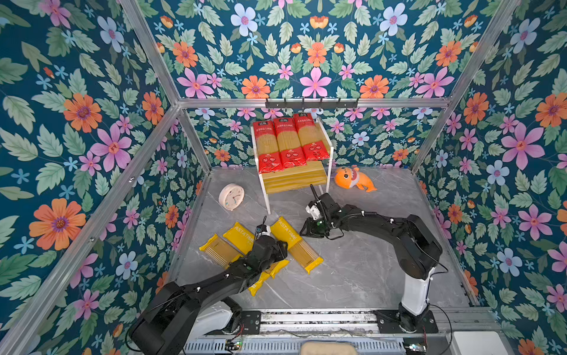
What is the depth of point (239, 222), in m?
1.009
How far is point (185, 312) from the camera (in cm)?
42.5
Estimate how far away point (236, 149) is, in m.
1.174
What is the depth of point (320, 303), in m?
0.804
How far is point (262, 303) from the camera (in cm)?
80.3
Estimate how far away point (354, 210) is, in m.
0.685
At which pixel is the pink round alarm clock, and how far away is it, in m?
(232, 195), 1.011 m
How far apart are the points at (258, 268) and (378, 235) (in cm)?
37.5
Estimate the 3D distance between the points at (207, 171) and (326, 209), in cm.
83.5
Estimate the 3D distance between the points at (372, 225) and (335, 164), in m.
0.709
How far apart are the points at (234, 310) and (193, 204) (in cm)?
67.8
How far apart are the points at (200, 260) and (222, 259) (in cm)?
10.8
